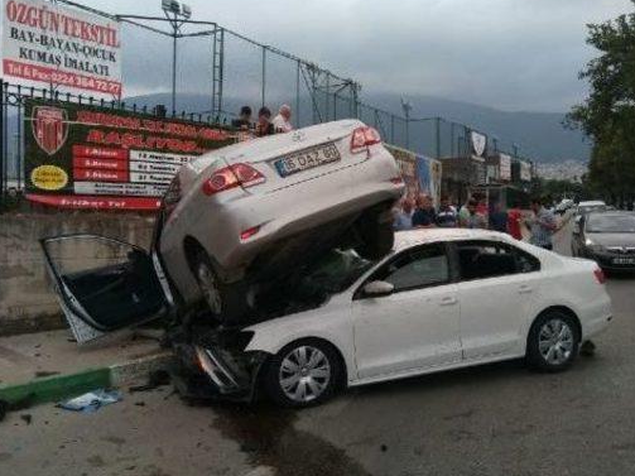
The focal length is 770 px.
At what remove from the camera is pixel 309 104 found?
16.4m

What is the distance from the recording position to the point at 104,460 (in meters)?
5.19

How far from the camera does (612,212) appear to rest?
1704 cm

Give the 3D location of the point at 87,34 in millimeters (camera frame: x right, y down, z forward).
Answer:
(-3221, -2852, 10850)

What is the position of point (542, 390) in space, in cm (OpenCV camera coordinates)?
(193, 131, 659)

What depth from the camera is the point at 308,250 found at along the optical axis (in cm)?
656

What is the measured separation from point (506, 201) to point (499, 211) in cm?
1560

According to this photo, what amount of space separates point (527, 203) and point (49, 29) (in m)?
33.2

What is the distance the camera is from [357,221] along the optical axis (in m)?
6.59

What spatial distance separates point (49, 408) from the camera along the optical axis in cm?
669

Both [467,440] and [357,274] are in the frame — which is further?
[357,274]

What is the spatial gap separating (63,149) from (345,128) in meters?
5.09

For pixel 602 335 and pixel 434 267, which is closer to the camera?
pixel 434 267

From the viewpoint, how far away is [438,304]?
6.70 metres

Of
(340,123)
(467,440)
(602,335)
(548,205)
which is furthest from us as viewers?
(548,205)

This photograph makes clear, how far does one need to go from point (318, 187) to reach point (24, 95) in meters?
5.28

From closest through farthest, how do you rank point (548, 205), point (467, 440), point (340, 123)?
point (467, 440) < point (340, 123) < point (548, 205)

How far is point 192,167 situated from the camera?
632cm

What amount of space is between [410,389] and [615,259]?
33.6 ft

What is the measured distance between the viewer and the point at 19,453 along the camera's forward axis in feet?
17.8

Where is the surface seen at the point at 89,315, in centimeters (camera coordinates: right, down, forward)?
(-235, 79, 803)

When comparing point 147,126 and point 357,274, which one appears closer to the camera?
point 357,274

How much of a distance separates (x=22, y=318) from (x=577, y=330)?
6.34 metres
